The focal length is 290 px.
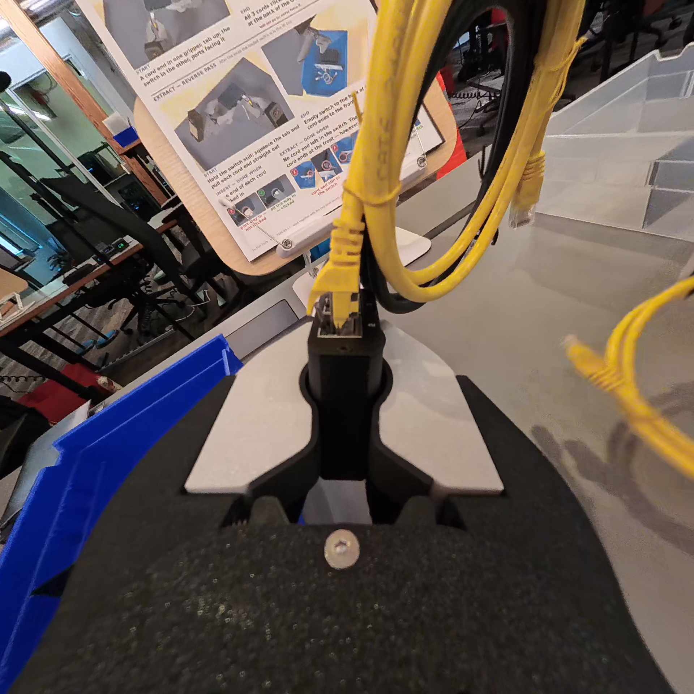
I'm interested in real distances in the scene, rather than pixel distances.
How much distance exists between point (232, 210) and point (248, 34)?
0.625 feet

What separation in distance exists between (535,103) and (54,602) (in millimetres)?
422

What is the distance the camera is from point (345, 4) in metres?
0.334

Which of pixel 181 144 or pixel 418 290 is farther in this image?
pixel 181 144

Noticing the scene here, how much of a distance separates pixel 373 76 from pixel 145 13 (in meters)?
0.456

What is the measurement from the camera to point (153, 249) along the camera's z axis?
1.410m

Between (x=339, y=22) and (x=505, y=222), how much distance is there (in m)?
0.320

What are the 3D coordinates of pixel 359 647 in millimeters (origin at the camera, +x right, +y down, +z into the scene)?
(2, 41, 39)

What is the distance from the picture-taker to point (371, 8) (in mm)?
338

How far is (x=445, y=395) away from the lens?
8.6 centimetres

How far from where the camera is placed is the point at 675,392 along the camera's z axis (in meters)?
0.209

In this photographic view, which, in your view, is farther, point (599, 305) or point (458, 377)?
point (599, 305)

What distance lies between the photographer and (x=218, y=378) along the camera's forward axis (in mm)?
347

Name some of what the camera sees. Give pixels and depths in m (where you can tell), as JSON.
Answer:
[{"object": "grey table", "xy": [526, 300], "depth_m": 0.317}, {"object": "clear bin", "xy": [619, 131]}, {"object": "black switch", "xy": [343, 360], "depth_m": 0.077}, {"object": "blue bin", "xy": [112, 469], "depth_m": 0.341}, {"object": "stand", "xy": [244, 124], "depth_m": 0.335}]

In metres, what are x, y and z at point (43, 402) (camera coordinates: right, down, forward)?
(-1.978, 0.359, 1.896)

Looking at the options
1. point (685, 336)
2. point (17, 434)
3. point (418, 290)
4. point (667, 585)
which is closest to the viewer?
point (418, 290)

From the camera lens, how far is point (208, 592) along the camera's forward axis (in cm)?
4.4

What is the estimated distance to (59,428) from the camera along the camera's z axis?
1.602 feet
